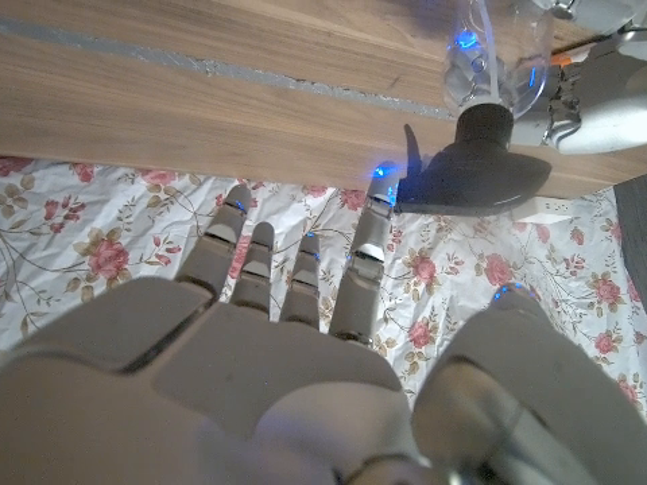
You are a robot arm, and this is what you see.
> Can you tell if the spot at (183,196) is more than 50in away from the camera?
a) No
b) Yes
a
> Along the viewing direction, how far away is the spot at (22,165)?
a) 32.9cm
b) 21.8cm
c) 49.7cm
c
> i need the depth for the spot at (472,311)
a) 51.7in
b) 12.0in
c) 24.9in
c
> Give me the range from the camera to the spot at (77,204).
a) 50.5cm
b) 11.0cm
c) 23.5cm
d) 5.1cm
a
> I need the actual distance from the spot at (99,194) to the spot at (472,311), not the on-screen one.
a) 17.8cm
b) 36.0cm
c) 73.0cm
c
